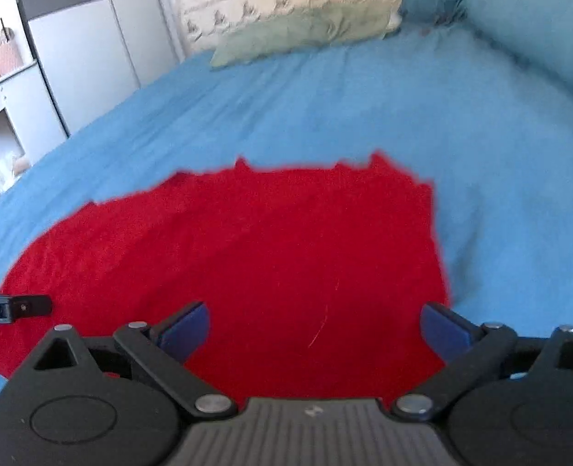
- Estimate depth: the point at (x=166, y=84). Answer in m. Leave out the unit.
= 1.086
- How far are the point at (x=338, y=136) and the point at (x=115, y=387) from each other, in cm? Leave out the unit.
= 36.5
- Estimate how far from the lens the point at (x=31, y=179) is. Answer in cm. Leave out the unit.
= 64.0
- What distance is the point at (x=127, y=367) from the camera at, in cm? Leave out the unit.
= 8.2
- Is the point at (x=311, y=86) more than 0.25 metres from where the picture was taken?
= yes
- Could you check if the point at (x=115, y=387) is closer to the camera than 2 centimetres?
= no
